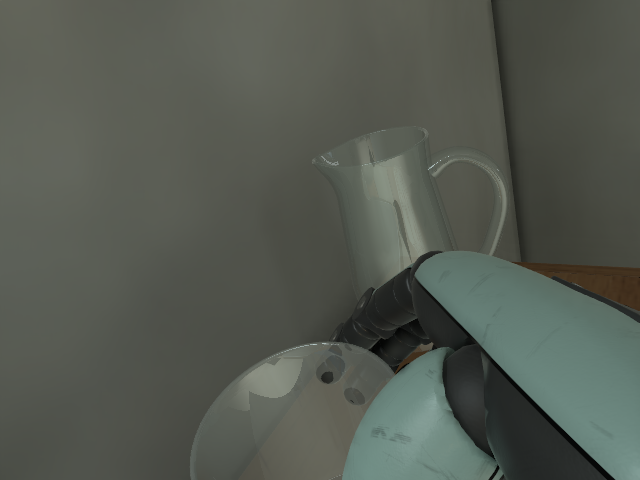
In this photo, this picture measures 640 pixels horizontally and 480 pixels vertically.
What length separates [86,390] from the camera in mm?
295

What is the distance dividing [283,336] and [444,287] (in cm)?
36.5

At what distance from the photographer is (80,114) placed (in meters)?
0.288

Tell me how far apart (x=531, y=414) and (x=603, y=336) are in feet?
0.054

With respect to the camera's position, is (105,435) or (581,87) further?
(581,87)

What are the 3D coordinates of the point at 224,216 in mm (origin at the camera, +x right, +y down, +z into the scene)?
(-84, -21, 389)

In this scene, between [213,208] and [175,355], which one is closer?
[175,355]

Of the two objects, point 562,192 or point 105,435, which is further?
point 562,192

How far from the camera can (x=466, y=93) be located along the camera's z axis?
89.4cm

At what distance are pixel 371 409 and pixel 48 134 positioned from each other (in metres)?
0.273

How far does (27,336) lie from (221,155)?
0.199 meters

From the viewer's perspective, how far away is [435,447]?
0.080 m

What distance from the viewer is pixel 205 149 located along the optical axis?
0.370 m

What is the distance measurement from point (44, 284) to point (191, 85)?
0.613 ft

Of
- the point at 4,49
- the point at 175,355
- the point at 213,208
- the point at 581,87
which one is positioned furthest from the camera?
the point at 581,87

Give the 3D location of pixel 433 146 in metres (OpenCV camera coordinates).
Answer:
(0.197, -0.162, 0.763)

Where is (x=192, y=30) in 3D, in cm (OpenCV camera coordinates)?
(-10.3, -17.0, 35.7)

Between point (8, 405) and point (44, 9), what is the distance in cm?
23.9

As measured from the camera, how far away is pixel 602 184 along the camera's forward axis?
109.7 centimetres

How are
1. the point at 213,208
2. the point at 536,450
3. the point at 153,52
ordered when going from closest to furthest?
the point at 536,450 < the point at 153,52 < the point at 213,208

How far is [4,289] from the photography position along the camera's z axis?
25.6 centimetres

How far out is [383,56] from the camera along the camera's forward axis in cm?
61.3

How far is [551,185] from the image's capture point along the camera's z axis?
1163mm
